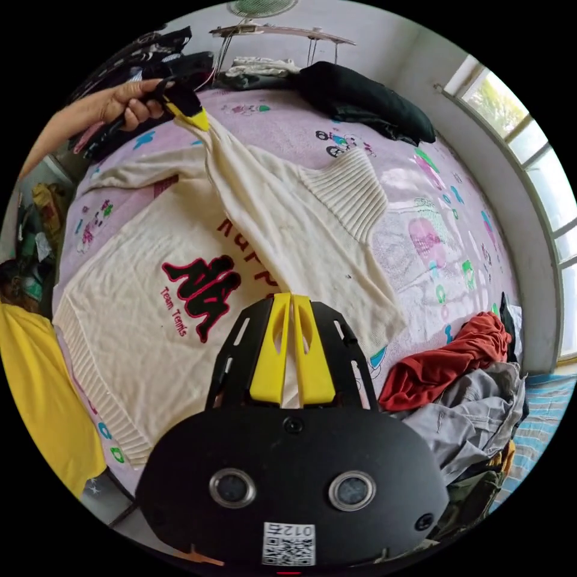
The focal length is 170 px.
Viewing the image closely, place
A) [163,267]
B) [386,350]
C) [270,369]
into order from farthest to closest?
[386,350]
[163,267]
[270,369]

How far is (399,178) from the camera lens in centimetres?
33.8

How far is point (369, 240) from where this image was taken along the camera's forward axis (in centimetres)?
26.2

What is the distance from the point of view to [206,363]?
0.648 feet

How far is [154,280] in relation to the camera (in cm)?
20.0

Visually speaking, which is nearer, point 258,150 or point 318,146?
point 258,150

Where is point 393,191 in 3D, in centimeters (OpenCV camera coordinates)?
(25.3, -24.5, 31.8)

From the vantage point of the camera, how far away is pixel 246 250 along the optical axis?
0.225 meters

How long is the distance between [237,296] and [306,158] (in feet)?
1.062

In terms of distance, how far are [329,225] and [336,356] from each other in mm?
232

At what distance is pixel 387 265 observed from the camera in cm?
27.4

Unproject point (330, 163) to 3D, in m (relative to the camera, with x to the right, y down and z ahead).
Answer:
(0.084, -0.259, 0.275)

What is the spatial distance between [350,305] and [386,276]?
0.318 feet

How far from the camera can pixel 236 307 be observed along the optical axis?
21.8 cm

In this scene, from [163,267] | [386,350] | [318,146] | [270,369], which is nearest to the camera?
[270,369]

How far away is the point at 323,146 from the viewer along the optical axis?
31.4 centimetres

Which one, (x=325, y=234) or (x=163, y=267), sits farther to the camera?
(x=325, y=234)

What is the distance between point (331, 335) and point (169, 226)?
0.284m

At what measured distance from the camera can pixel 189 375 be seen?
19.2cm

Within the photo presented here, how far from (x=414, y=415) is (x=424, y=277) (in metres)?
0.268

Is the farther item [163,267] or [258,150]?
[258,150]

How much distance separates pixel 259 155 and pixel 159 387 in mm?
422

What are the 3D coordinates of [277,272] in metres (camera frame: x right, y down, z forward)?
(-0.013, -0.024, 0.199)
